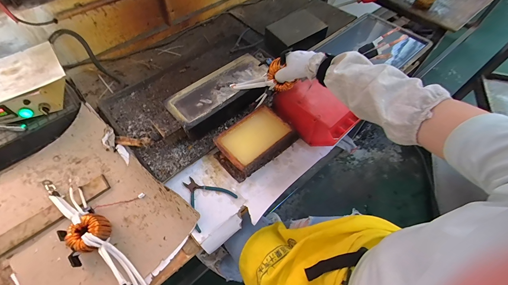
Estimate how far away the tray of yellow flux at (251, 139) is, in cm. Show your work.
Edges: (221, 165), (283, 120)
Actual size across the line of sight ~ 22.3 cm
Size in the image = sqrt((283 - 221)**2 + (165 - 120)**2) = 77 px
Focal length ~ 230 px
Depth = focal length * actual size / size in the image = 230 * 22.3 / 77 = 66.6 cm
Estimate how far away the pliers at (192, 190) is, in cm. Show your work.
Edges: (195, 229), (234, 192)
Actual size across the line of sight ~ 14.3 cm
Size in the image = sqrt((234 - 195)**2 + (229 - 192)**2) = 54 px
Depth = focal length * actual size / size in the image = 230 * 14.3 / 54 = 60.9 cm
